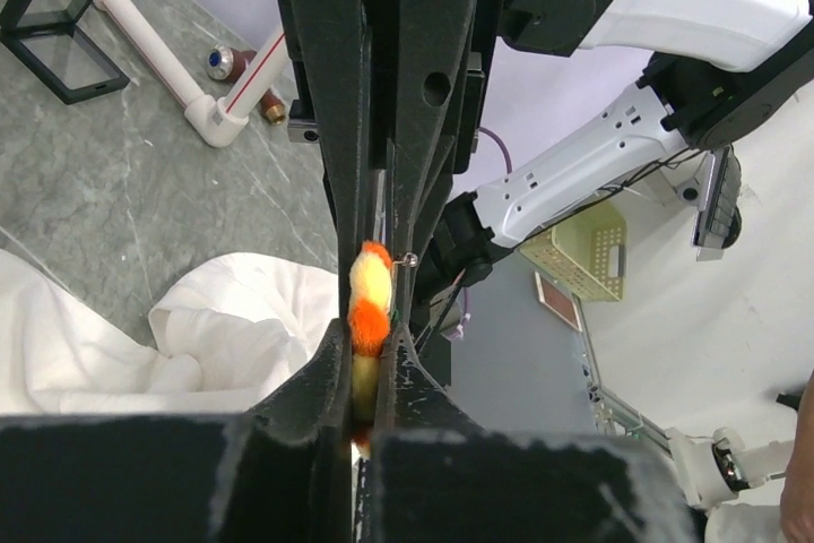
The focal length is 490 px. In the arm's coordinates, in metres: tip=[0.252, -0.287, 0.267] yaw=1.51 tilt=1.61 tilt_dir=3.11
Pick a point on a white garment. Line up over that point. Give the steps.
White garment: at (22, 353)
Spot straight below the gripper: (108, 512)
Error right in the image ≈ -0.083 m
Error up in the image ≈ 0.073 m
Image right, in the arm's axes = (cos(yaw), sin(yaw)) = (cos(1.51), sin(1.51)) = (0.061, 0.998)
Image up, in the arm's axes = (-sin(yaw), cos(yaw)) = (-0.998, 0.061)
Move = error right · image right + error up · image up = -0.083 · (0.061, 0.998) + 0.073 · (-0.998, 0.061) = (-0.078, -0.078) m
Target = tip + move = (0.252, -0.287) + (-0.078, -0.078) = (0.174, -0.365) m
Length of the move = √((-0.078)² + (-0.078)²) = 0.110 m
Lined up before the move (within 0.02 m)? 0.110 ≥ 0.02, so no
